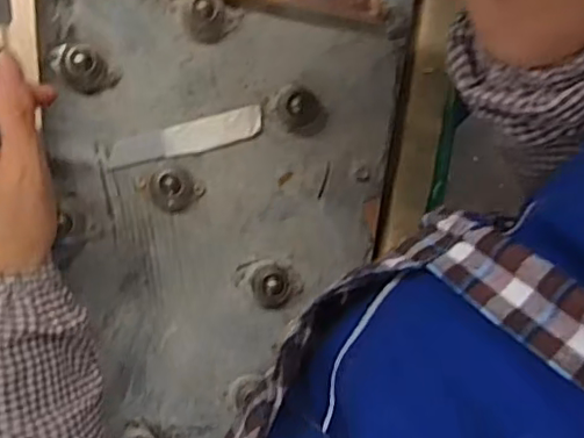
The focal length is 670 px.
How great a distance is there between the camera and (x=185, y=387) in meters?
0.45

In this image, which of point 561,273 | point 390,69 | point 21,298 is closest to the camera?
point 561,273

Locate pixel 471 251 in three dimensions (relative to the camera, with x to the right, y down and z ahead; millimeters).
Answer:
(75, 14, 293)

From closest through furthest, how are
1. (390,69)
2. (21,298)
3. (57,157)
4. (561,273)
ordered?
1. (561,273)
2. (21,298)
3. (57,157)
4. (390,69)

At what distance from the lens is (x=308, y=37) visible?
0.46 m

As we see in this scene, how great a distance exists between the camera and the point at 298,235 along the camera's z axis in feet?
1.53

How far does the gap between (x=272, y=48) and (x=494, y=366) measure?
0.902 feet

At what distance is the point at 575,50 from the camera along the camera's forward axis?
0.30 metres

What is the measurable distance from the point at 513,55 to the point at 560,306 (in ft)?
0.36

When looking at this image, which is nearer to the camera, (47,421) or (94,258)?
(47,421)

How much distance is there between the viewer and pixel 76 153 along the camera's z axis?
17.17 inches

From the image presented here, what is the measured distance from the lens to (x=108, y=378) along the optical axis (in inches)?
17.30

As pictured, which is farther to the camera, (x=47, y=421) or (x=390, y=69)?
(x=390, y=69)

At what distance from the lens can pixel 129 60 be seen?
44.1 cm

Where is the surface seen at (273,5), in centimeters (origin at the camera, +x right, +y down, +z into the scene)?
(-1.3, -14.1, 45.0)

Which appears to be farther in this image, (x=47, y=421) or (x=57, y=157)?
(x=57, y=157)

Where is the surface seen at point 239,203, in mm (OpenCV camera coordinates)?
(-36, -10, 457)

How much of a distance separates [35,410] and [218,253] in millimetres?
168

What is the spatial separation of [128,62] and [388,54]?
17.7 centimetres

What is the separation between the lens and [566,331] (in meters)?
0.25

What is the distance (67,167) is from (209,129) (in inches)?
3.85

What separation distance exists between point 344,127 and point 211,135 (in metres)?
0.09

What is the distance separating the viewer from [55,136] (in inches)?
17.04
